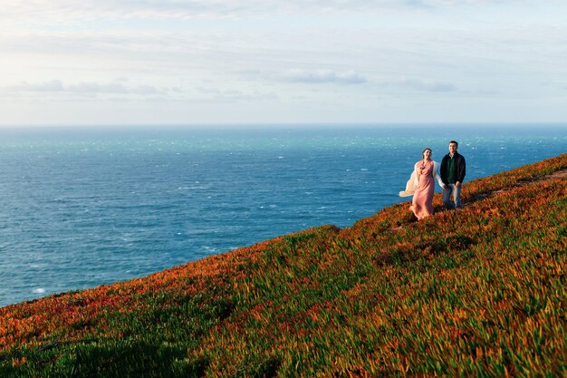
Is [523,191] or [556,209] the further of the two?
[523,191]

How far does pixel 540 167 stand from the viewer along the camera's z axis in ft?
70.1

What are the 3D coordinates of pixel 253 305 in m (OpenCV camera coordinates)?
(-0.74, 2.83, 10.61)

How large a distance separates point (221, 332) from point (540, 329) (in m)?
6.20

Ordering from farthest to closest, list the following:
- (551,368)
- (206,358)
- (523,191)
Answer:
(523,191)
(206,358)
(551,368)

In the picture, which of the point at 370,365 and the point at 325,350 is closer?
the point at 370,365

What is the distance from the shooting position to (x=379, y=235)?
13.9 m

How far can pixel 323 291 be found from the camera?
975cm

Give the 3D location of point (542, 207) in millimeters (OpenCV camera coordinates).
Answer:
(7524, 525, 12602)

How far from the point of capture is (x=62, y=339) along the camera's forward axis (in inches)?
370

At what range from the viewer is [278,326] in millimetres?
7945

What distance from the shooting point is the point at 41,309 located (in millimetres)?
12781

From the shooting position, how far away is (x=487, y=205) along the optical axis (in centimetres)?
1413

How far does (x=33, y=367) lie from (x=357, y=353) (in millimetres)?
5538

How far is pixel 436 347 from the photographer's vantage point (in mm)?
4578

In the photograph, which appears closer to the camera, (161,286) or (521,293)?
(521,293)

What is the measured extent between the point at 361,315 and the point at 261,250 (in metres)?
8.44

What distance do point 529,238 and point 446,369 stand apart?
5909 millimetres

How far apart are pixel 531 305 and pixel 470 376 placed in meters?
1.72

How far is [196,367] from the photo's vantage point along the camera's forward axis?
275 inches

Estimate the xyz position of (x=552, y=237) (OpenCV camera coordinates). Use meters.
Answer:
(5.22, 0.95, 8.42)

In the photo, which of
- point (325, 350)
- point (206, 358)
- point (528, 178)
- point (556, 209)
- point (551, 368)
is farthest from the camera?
point (528, 178)

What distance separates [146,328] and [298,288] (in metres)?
3.61
